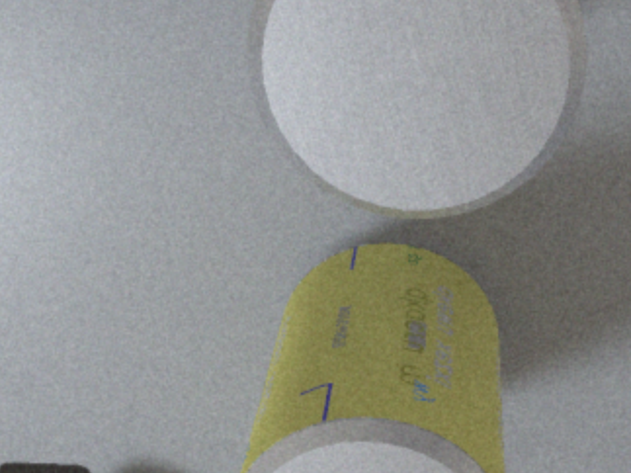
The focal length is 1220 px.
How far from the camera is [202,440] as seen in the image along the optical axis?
0.445 meters

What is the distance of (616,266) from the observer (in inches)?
15.61

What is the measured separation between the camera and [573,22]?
254mm

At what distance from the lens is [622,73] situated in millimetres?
368

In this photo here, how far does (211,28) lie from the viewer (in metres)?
0.377

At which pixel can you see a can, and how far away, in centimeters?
[419,28], 25.7 centimeters

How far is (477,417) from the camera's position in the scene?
1.078ft

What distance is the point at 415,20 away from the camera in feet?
0.841
